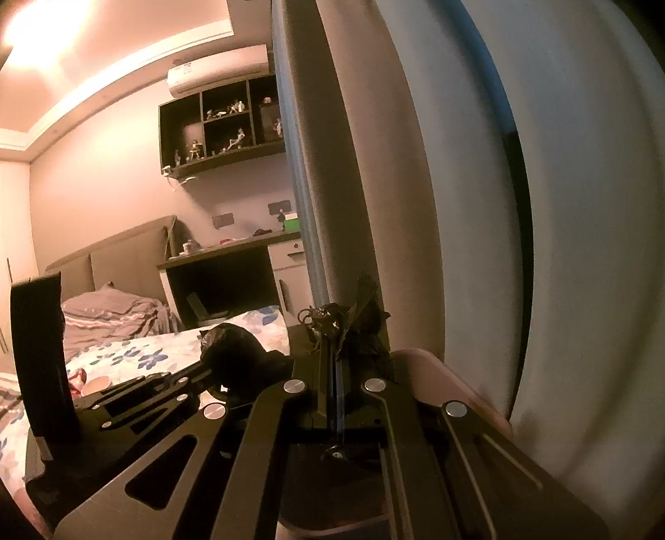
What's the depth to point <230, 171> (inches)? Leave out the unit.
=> 71.4
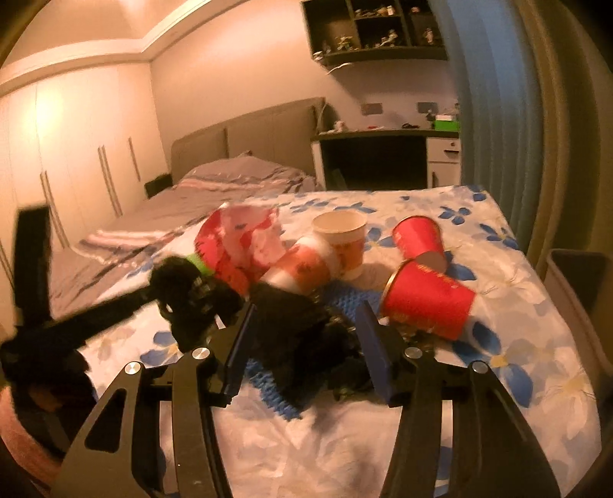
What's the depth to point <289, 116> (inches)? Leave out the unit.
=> 65.7
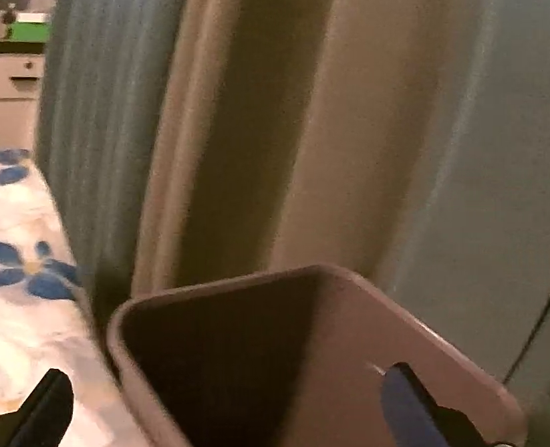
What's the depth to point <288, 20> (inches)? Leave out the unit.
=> 13.3
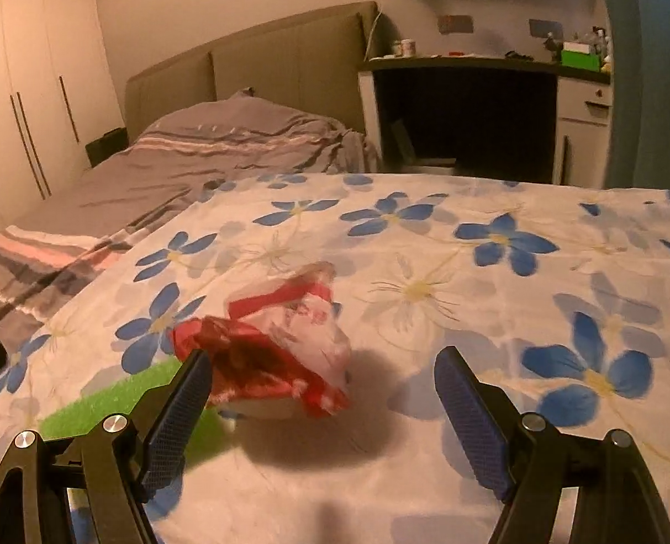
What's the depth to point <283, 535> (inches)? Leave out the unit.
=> 4.8
